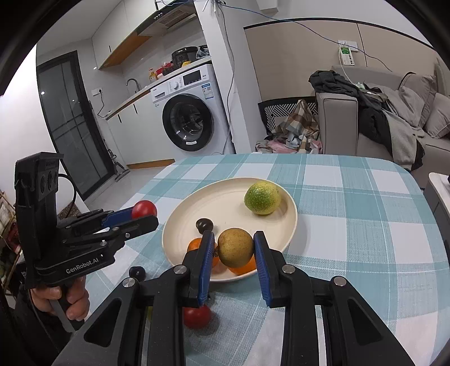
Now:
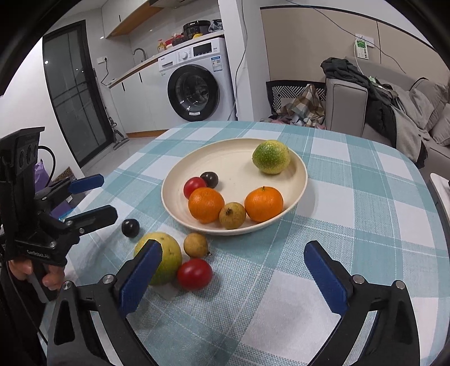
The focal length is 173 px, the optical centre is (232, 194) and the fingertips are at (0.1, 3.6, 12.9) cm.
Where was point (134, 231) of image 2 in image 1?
[141, 277]
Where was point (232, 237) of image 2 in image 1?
[229, 283]
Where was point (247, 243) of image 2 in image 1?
[243, 287]
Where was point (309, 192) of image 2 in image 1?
[302, 228]
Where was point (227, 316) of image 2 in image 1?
[228, 350]
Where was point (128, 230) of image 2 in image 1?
[135, 275]
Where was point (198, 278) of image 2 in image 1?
[199, 318]
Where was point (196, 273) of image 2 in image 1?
[198, 314]
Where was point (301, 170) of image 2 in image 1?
[291, 208]
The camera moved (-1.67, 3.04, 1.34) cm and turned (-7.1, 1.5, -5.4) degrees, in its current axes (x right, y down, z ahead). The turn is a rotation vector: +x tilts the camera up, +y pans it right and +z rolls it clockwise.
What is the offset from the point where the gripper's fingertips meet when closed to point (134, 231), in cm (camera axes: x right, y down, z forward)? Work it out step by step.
In image 1: (141, 277)
Lens distortion: too large to triangulate
Estimated depth ≈ 19.0 cm
Right of the camera ≈ -12.5 cm
Down from the camera ≈ 4.7 cm
From the fingertips = (right, down, depth) − fingertips = (-12.5, 4.7, 19.0) − (0.1, 3.6, 12.9) = (-12.6, 1.1, 6.1) cm
If I closed now, would that point be between the fingertips? no
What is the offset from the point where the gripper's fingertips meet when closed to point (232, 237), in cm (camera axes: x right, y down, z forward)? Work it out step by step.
In image 1: (229, 283)
Lens distortion: too large to triangulate
Estimated depth ≈ 18.0 cm
Right of the camera = (x − centre x) × depth ÷ focal length = (232 − 232) × 18.0 ÷ 173 = 0.0 cm
Down from the camera = (y − centre y) × depth ÷ focal length = (237 − 194) × 18.0 ÷ 173 = 4.5 cm
From the fingertips = (right, down, depth) − fingertips = (0.0, 4.5, 18.0) − (0.1, 3.6, 12.9) = (-0.1, 0.9, 5.1) cm
If I closed now, would that point be between the fingertips? no
